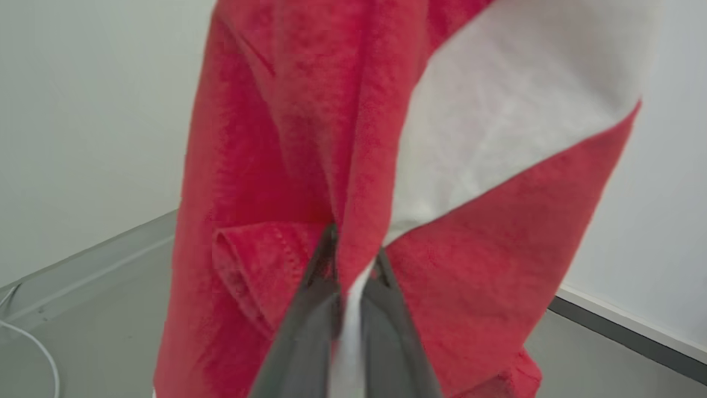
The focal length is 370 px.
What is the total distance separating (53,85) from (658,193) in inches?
38.35

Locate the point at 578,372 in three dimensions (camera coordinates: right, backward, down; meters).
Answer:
(0.382, -0.600, 0.296)

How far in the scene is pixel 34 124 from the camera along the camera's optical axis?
57.0 centimetres

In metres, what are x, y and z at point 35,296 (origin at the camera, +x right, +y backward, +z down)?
(-0.579, -0.641, 0.176)

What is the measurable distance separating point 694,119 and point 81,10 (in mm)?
940

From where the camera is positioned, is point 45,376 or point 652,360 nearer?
point 45,376

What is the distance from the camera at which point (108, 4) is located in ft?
1.985

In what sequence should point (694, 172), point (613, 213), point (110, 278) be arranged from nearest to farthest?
point (694, 172)
point (613, 213)
point (110, 278)

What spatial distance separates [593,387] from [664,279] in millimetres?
220

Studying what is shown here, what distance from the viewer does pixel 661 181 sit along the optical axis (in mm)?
547

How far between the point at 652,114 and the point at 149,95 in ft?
2.784

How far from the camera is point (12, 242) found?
0.587m

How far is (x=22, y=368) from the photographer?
0.539 m

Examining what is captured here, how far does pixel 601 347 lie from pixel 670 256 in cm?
20.0

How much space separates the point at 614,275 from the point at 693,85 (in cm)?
34.1

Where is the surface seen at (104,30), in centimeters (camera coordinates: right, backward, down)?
(-42.0, -61.1, -28.4)

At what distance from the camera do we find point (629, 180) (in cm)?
57.6

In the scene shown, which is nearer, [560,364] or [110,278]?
[560,364]

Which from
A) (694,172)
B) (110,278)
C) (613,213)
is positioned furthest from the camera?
(110,278)

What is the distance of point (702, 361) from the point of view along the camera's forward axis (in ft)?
1.937

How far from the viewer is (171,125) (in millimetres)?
744

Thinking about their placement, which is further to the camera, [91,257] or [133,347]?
[91,257]

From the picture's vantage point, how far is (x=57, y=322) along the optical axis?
62.7 centimetres
